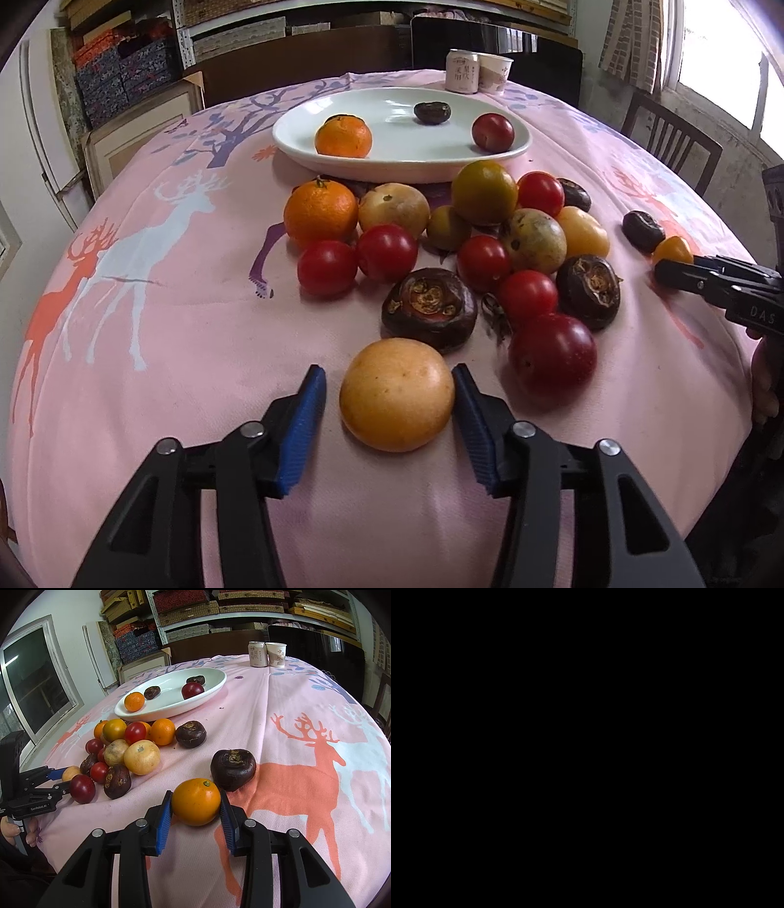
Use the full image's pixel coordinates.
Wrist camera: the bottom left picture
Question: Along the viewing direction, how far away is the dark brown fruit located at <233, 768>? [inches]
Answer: 5.0 in

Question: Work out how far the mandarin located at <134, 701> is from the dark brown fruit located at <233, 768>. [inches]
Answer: 10.4 in

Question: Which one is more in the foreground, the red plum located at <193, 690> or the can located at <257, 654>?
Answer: the red plum

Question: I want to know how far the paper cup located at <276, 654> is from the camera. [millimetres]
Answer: 348 mm

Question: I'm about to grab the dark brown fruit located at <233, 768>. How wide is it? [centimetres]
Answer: 4.2 cm

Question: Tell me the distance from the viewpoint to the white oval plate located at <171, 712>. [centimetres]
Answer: 22.3 cm

